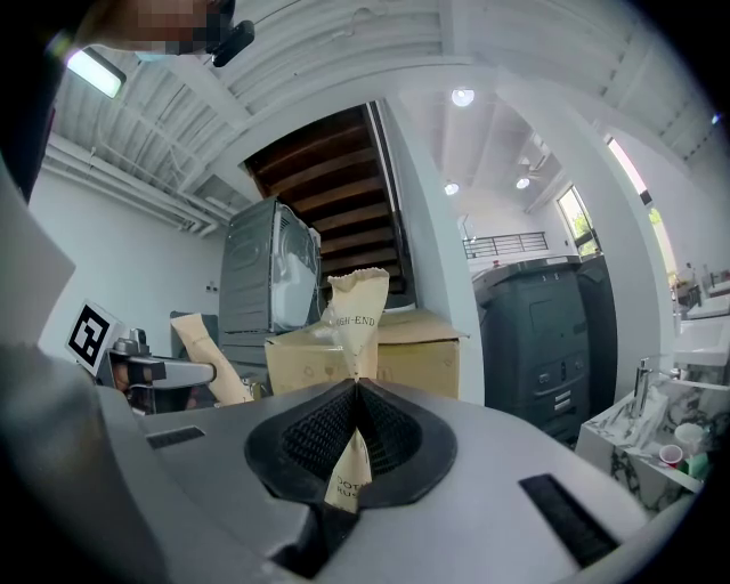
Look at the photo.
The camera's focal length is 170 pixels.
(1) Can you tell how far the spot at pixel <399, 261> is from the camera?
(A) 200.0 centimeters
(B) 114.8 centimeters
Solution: A
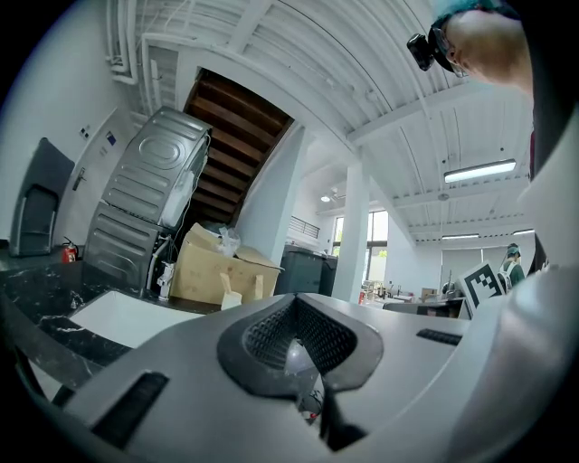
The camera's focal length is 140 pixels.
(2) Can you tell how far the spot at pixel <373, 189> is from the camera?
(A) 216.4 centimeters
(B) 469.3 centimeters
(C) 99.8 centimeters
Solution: A
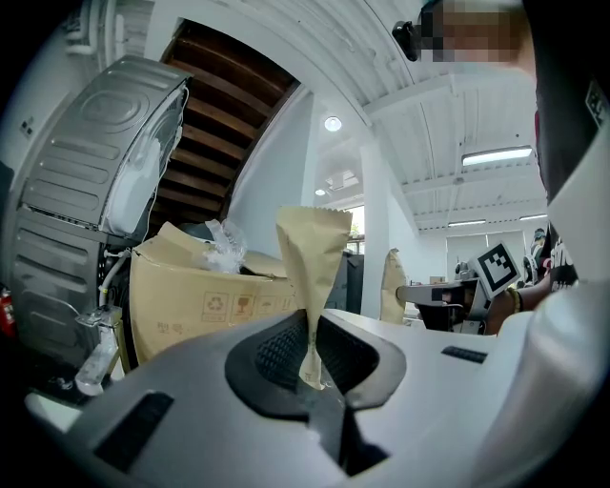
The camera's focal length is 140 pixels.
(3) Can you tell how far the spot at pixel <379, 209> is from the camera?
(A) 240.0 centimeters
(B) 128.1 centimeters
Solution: B
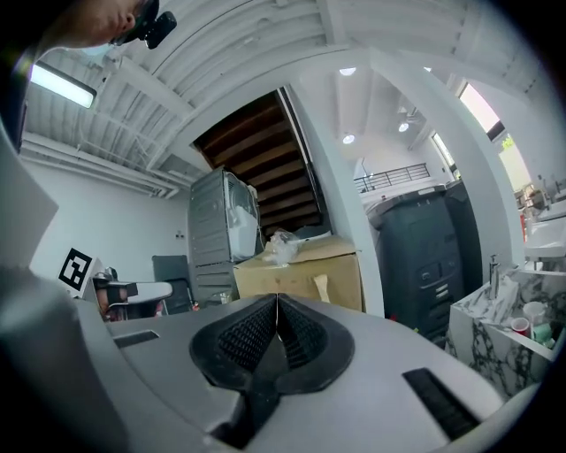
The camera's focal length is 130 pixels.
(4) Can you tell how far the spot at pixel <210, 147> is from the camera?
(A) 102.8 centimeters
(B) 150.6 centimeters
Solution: B
